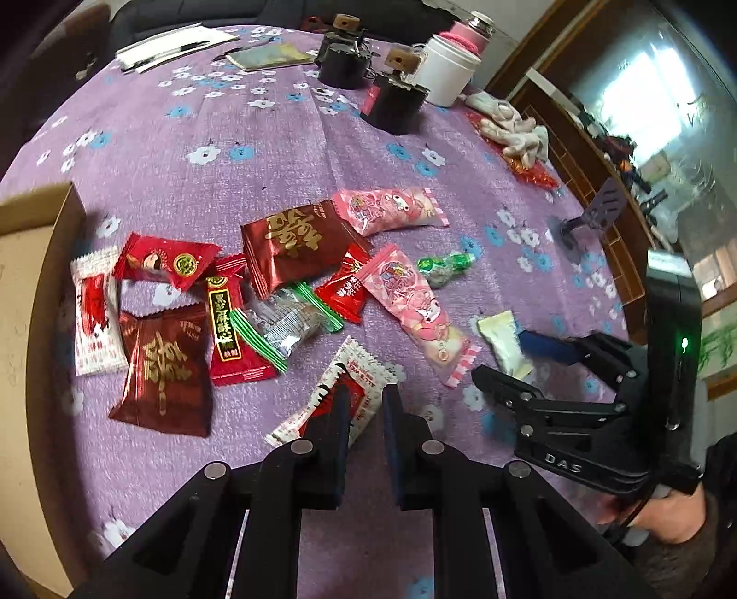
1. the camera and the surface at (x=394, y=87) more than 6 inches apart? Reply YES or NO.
YES.
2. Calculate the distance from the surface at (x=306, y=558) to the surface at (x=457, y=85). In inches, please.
21.1
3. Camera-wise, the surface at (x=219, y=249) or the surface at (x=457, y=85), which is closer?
surface at (x=219, y=249)
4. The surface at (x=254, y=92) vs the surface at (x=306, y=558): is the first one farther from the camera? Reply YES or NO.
YES.
